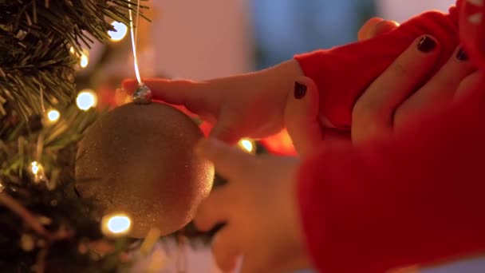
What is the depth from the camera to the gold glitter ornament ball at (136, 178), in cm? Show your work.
Edge pixels: (74, 169), (214, 169)
True size across the view ≈ 7.8 cm
Size in pixels = 214 − 74 = 140 px
Focal length ≈ 1100 px
Depth = focal length × true size / size in pixels = 1100 × 7.8 / 140 = 61.3 cm
